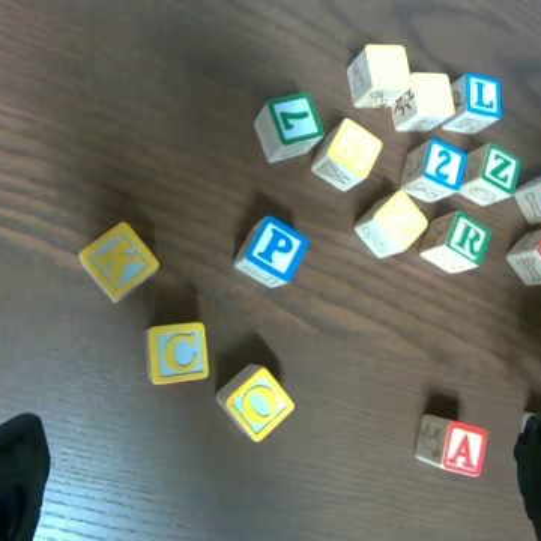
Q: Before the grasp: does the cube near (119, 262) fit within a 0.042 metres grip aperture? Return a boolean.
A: true
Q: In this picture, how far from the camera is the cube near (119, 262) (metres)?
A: approx. 0.254 metres
